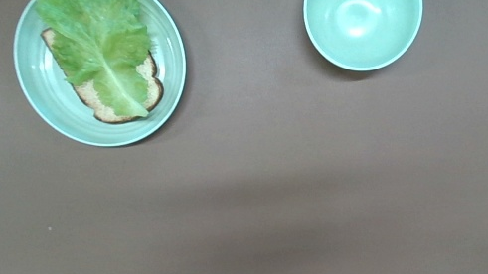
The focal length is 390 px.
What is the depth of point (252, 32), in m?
0.480
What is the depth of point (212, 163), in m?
0.508
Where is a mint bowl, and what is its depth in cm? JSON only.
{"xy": [363, 8], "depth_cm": 47.0}
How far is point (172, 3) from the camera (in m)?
0.469
